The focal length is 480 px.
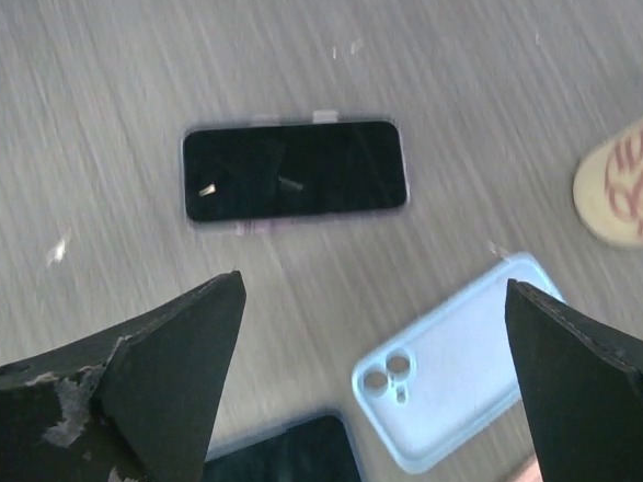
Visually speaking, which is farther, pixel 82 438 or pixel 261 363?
pixel 261 363

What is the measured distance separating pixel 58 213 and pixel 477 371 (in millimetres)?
291

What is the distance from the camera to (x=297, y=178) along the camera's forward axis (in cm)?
32.2

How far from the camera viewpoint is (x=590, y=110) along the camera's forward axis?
34.4cm

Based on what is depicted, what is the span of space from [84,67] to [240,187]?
13.8 centimetres

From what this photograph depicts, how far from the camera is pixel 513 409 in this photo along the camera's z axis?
1.000 feet

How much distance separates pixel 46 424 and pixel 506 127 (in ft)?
1.12

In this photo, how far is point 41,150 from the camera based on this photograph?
332mm

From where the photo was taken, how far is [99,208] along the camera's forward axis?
1.067ft

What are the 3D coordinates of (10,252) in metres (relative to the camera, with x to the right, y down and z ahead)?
(-0.192, 0.007, 0.320)

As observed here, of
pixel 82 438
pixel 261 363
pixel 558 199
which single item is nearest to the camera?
pixel 82 438

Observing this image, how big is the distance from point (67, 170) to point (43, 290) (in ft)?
0.26

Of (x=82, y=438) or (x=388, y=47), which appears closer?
(x=82, y=438)

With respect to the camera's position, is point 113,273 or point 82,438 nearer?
point 82,438

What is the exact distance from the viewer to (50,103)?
1.105ft

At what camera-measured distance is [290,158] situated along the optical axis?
0.32 metres

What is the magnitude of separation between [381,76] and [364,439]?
9.95 inches

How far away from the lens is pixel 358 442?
0.30 metres

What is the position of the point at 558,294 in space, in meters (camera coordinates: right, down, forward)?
(0.166, 0.037, 0.314)

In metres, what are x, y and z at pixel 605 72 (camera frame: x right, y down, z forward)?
(0.226, -0.135, 0.350)

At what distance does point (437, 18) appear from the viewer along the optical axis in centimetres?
35.5

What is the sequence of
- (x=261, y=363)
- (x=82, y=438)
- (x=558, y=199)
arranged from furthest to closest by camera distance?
1. (x=558, y=199)
2. (x=261, y=363)
3. (x=82, y=438)

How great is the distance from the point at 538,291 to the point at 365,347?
0.20 m
